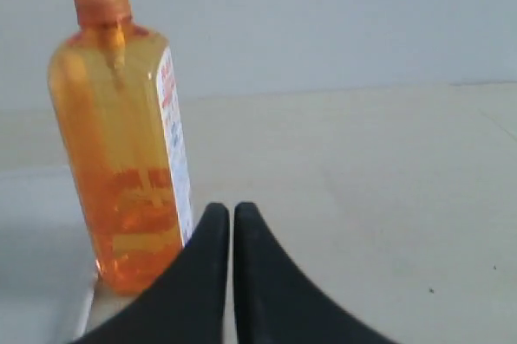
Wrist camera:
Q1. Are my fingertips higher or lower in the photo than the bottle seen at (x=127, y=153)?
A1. lower

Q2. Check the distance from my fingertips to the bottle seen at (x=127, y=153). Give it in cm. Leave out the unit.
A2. 19.7

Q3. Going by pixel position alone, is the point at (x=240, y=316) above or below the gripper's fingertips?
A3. below

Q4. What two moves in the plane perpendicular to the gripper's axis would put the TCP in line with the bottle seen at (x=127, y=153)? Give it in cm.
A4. 7.5 to the left / 5.6 down

